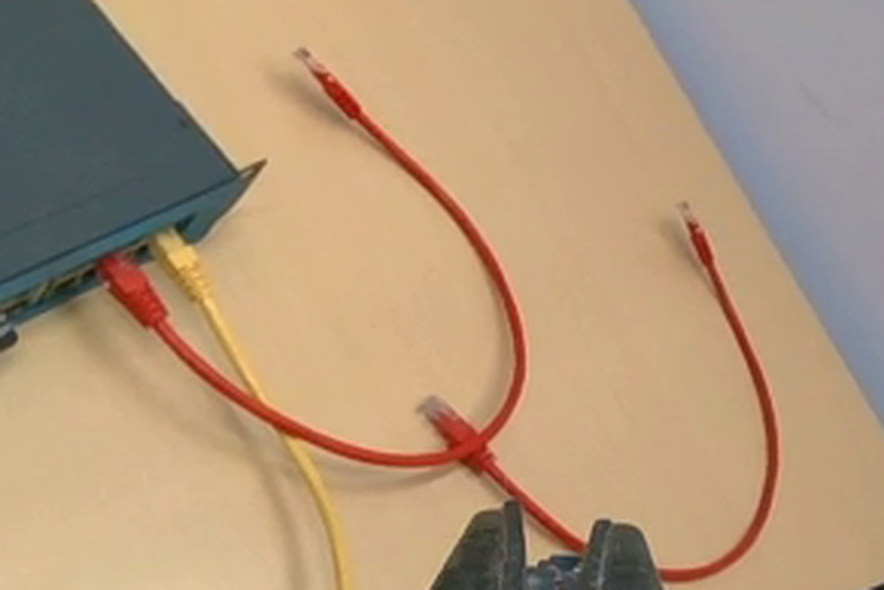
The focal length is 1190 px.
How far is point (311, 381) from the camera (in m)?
0.53
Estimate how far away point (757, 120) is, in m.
0.86
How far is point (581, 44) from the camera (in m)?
0.81
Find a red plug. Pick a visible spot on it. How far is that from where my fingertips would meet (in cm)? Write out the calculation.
Where the fingertips would meet: at (563, 539), depth ~ 14.9 cm
Red plug: at (126, 278), depth ~ 45.9 cm
Ahead = object depth - fingertip depth = 45.9 - 14.9 = 31.0 cm
Right of the fingertips ~ -18.2 cm
Down from the fingertips ~ -6.7 cm
Straight-line distance = sqrt(ahead**2 + right**2 + down**2) = sqrt(31.0**2 + (-18.2)**2 + (-6.7)**2) = 36.6 cm
